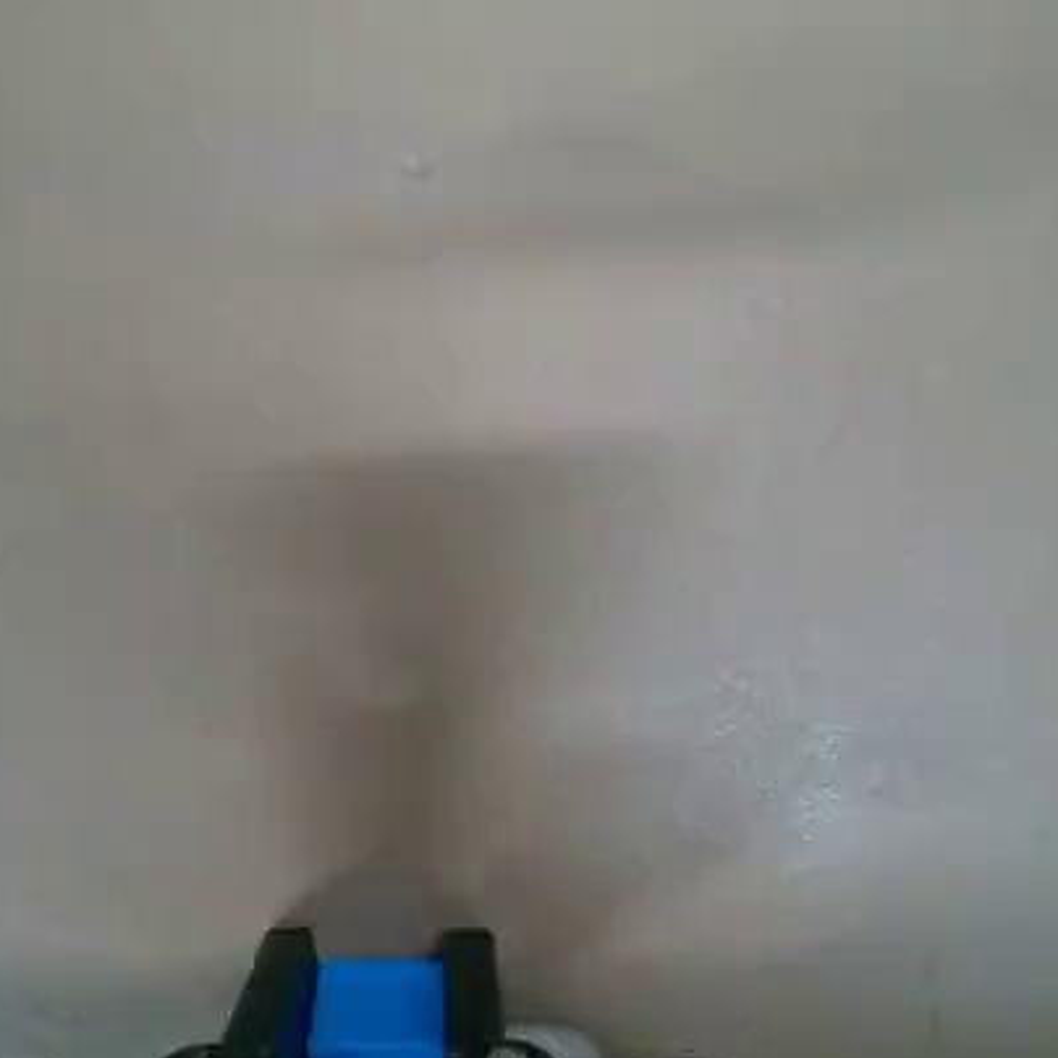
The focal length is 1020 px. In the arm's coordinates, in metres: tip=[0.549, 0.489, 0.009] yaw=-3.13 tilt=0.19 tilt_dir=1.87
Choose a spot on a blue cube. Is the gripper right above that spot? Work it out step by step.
Blue cube: at (370, 1054)
Going straight down, the gripper lands at: (390, 972)
Error right in the image ≈ -0.002 m
Error up in the image ≈ 0.005 m (measured parallel to the ground, though from here the point appears below the landing spot)
Image right, in the arm's axes = (cos(yaw), sin(yaw)) = (cos(-3.13), sin(-3.13)) = (-1.000, -0.012)
Image up, in the arm's axes = (-sin(yaw), cos(yaw)) = (0.012, -1.000)
Move = error right × image right + error up × image up = -0.002 × (-1.000, -0.012) + 0.005 × (0.012, -1.000) = (0.002, -0.005) m
Target = tip + move = (0.549, 0.489) + (0.002, -0.005) = (0.551, 0.484) m
Length of the move = √(0.002² + (-0.005)²) = 0.005 m
Lined up (within 0.02 m)? 0.005 < 0.02, so yes
